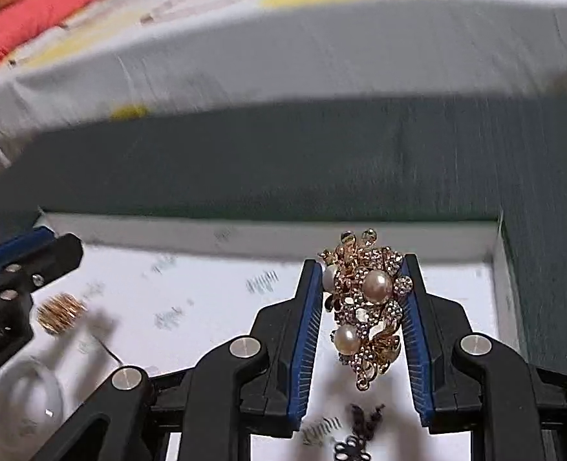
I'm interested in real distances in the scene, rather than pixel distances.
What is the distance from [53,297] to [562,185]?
14.43 inches

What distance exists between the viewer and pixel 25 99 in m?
0.587

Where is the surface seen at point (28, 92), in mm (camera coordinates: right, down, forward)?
(-476, -219, 577)

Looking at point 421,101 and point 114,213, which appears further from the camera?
point 421,101

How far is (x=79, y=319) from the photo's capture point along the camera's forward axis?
0.235m

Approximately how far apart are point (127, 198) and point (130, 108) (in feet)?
0.674

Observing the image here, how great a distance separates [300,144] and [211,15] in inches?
9.25

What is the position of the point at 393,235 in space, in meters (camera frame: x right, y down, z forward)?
(0.054, 0.003, 0.192)

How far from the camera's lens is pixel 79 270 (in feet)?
0.874

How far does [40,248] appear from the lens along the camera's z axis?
0.169 meters

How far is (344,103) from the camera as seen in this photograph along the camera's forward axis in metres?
0.364

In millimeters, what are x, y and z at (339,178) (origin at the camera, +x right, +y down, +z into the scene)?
(41, -38, 288)

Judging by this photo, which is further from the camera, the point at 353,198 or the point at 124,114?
the point at 124,114

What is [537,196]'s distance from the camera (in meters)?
0.216

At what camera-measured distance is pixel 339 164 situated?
29.9 cm

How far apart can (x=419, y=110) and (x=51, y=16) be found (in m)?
1.248

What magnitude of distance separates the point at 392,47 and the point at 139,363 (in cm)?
33.6

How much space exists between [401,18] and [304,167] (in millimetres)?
173

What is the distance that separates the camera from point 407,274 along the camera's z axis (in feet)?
0.358

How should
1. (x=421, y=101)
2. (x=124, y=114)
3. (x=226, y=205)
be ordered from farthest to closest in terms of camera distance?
(x=124, y=114) → (x=421, y=101) → (x=226, y=205)

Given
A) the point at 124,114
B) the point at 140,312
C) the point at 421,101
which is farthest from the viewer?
the point at 124,114

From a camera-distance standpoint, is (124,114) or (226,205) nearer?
(226,205)

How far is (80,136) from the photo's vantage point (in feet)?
1.602
